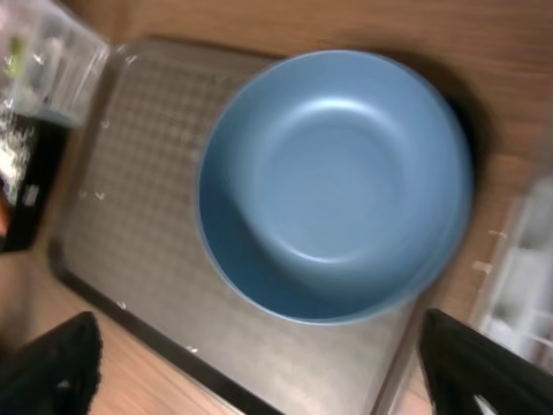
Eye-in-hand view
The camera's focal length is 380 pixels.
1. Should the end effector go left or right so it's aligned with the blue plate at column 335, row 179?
That's right.
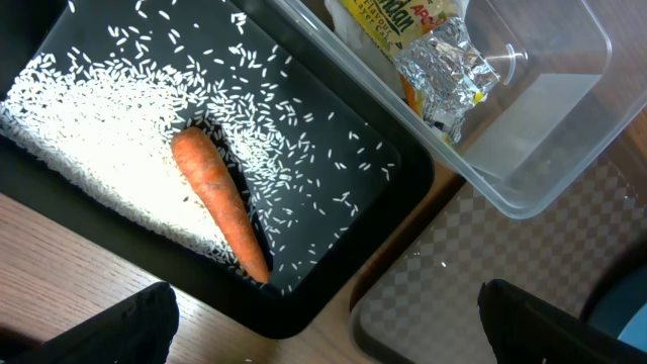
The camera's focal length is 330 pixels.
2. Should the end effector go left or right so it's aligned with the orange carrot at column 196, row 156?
That's left.
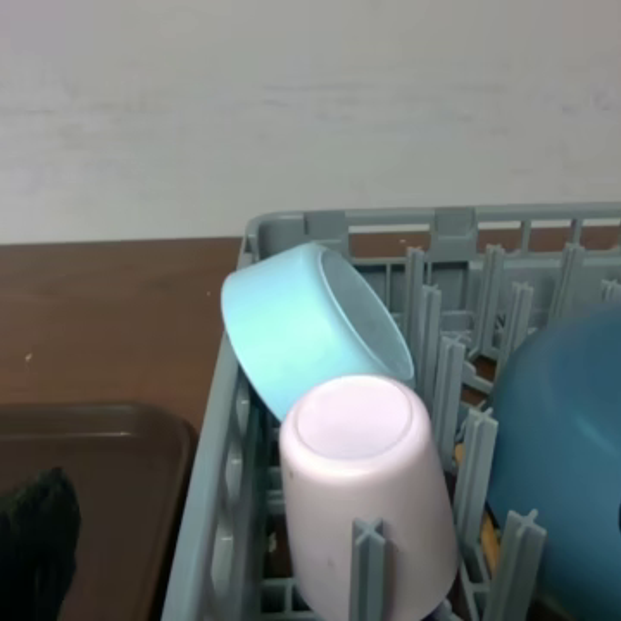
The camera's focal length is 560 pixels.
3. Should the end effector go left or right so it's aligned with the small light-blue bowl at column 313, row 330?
That's left.
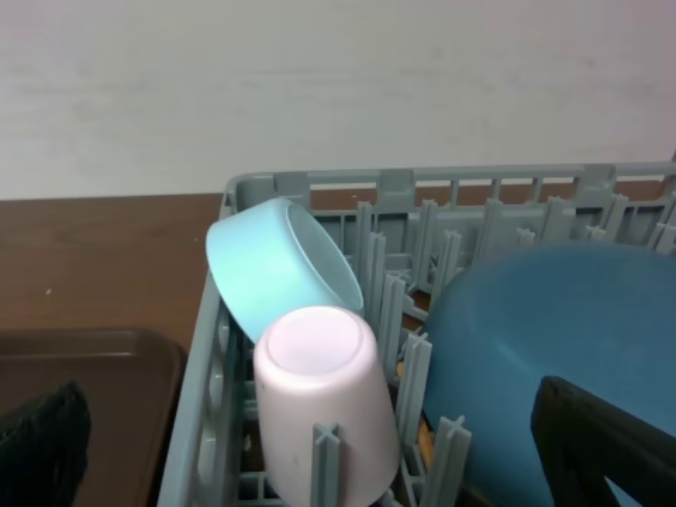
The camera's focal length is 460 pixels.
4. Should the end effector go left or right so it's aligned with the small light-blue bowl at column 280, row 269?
That's left.
